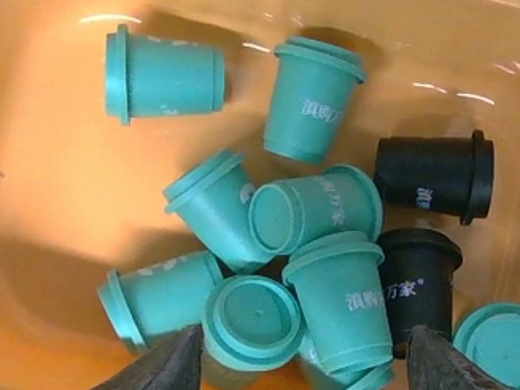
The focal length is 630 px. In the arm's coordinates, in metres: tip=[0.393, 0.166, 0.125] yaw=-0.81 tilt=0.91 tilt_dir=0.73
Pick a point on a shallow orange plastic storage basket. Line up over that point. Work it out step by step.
Shallow orange plastic storage basket: pixel (3, 196)
Spot straight below the gripper: (290, 330)
Offset right in the picture ≈ -0.114 m
Offset up in the picture ≈ 0.051 m
Picture right, in the arm's axes = (cos(yaw), sin(yaw)) = (cos(-0.81), sin(-0.81)) = (0.689, -0.724)
Picture up, in the arm's axes = (-sin(yaw), cos(yaw)) = (0.724, 0.689)
Move = offset right × picture right + offset up × picture up = -0.114 × (0.689, -0.724) + 0.051 × (0.724, 0.689) = (-0.042, 0.118) m
New position = tip + move = (0.393, 0.166) + (-0.042, 0.118) = (0.351, 0.284) m
Distance to move = √((-0.042)² + 0.118²) = 0.125 m
Lined up already (within 0.02 m)? 0.125 ≥ 0.02, so no
